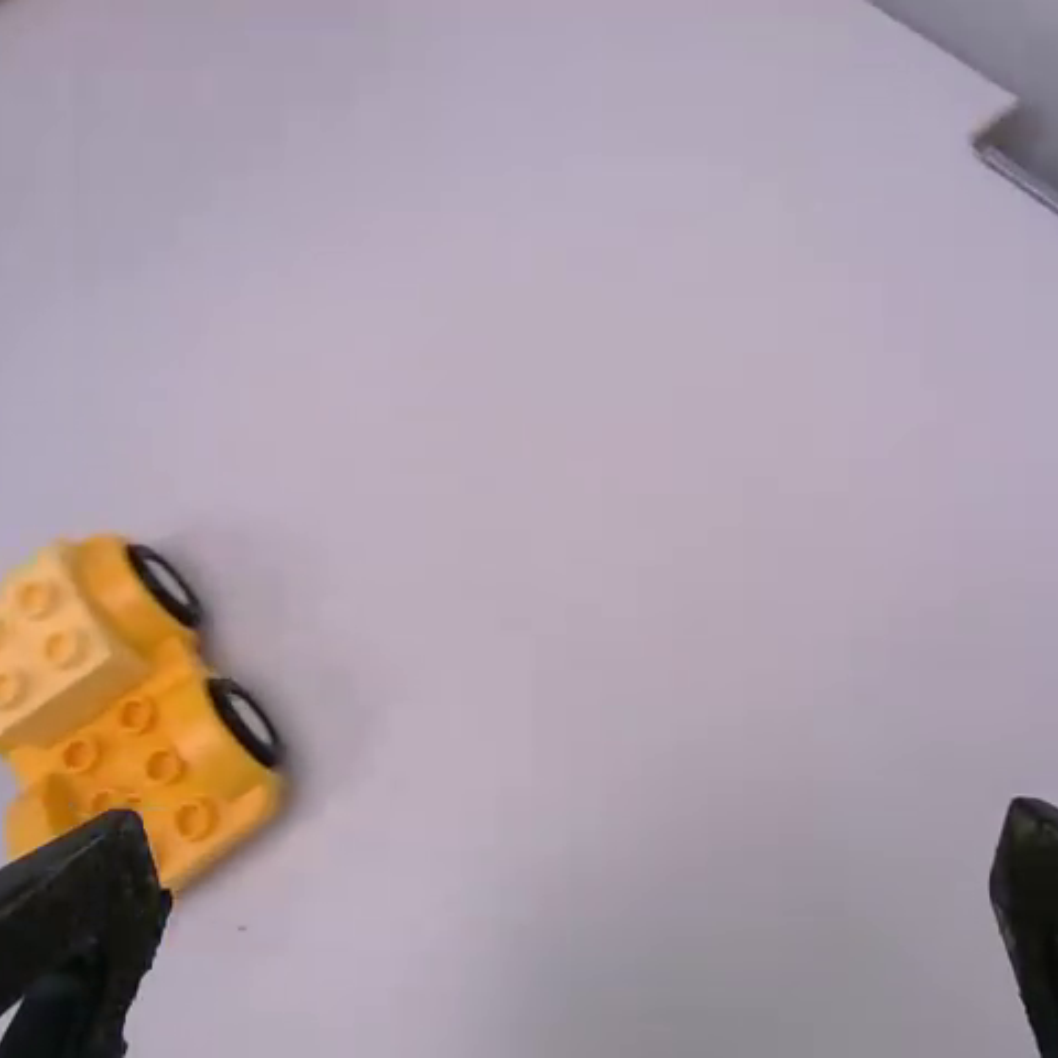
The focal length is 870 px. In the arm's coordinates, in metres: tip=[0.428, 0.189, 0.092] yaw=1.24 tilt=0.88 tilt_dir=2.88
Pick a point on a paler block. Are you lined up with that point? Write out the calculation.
Paler block: pixel (45, 644)
Going straight down, the gripper lands at: (618, 894)
Offset right in the image ≈ -0.134 m
Offset up in the image ≈ 0.054 m
Image right, in the arm's axes = (cos(yaw), sin(yaw)) = (cos(1.24), sin(1.24)) = (0.325, 0.946)
Image up, in the arm's axes = (-sin(yaw), cos(yaw)) = (-0.946, 0.325)
Move = offset right × image right + offset up × image up = -0.134 × (0.325, 0.946) + 0.054 × (-0.946, 0.325) = (-0.095, -0.109) m
New position = tip + move = (0.428, 0.189) + (-0.095, -0.109) = (0.333, 0.080) m
Distance to move = √((-0.095)² + (-0.109)²) = 0.145 m
Lined up (within 0.02 m)? 0.145 ≥ 0.02, so no
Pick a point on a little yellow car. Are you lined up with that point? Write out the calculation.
Little yellow car: pixel (173, 772)
Going straight down, the gripper lands at: (618, 894)
Offset right in the image ≈ -0.106 m
Offset up in the image ≈ 0.026 m
Image right, in the arm's axes = (cos(yaw), sin(yaw)) = (cos(1.24), sin(1.24)) = (0.325, 0.946)
Image up, in the arm's axes = (-sin(yaw), cos(yaw)) = (-0.946, 0.325)
Move = offset right × image right + offset up × image up = -0.106 × (0.325, 0.946) + 0.026 × (-0.946, 0.325) = (-0.059, -0.092) m
New position = tip + move = (0.428, 0.189) + (-0.059, -0.092) = (0.369, 0.097) m
Distance to move = √((-0.059)² + (-0.092)²) = 0.109 m
Lined up (within 0.02 m)? 0.109 ≥ 0.02, so no
